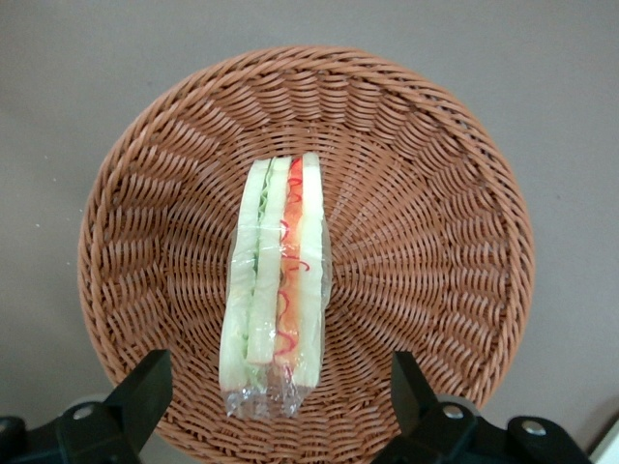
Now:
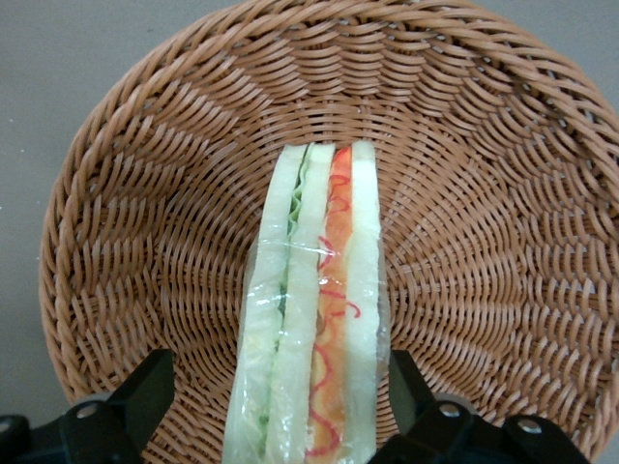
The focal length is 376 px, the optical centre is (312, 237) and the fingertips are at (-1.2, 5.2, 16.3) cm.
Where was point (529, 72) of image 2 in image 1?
[415, 98]
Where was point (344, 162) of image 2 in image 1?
[297, 169]
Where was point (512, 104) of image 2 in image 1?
[412, 119]
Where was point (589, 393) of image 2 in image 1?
[496, 328]
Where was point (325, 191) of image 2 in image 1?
[284, 190]
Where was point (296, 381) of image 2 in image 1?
[266, 311]
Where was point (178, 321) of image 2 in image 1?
[182, 303]
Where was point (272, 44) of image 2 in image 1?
[239, 90]
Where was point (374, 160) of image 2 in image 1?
[319, 166]
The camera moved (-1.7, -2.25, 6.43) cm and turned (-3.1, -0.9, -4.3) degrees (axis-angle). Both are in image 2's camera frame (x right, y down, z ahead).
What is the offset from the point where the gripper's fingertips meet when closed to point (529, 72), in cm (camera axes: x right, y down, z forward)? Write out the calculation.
Match in image 1: (415, 98)
Lens distortion: small
With the camera's turn undone = (415, 98) rotated by (3.1, 0.9, 4.3) degrees = (435, 82)
Shift in x = 435 − 529 = -94 px
Pixels from centre = 435 − 312 = 123 px
Depth = (focal length × move right − pixels from centre × move ahead) ÷ shift = (376 × (-1.7) − 123 × 6.43) ÷ (-94) = (-639.2 − 790.89) ÷ (-94) = -1430.09 ÷ (-94) = 15.2 cm
Right of the camera = (x − centre x) × depth ÷ focal length = (529 − 312) × 15.2 ÷ 376 = 8.8 cm
Down from the camera = (y − centre y) × depth ÷ focal length = (72 − 237) × 15.2 ÷ 376 = -6.7 cm
Offset = (right, down, depth) − fingertips = (8.8, -6.7, 15.2) − (-1.2, 5.2, 16.3) = (10.0, -11.9, -1.1) cm
Between the fingers? no
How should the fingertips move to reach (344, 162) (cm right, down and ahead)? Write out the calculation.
Match in image 1: (297, 169)
Lens distortion: small
With the camera's turn undone = (297, 169) rotated by (3.1, 0.9, 4.3) degrees = (309, 147)
Shift in x = 309 − 344 = -35 px
Pixels from centre = 309 − 312 = -3 px
Depth = (focal length × move right − pixels from centre × move ahead) ÷ shift = (376 × (-1.7) − (-3) × 6.43) ÷ (-35) = (-639.2 − (-19.29)) ÷ (-35) = -619.91 ÷ (-35) = 17.7 cm
Right of the camera = (x − centre x) × depth ÷ focal length = (344 − 312) × 17.7 ÷ 376 = 1.5 cm
Down from the camera = (y − centre y) × depth ÷ focal length = (162 − 237) × 17.7 ÷ 376 = -3.5 cm
Offset = (right, down, depth) − fingertips = (1.5, -3.5, 17.7) − (-1.2, 5.2, 16.3) = (2.7, -8.7, 1.4) cm
Between the fingers? no
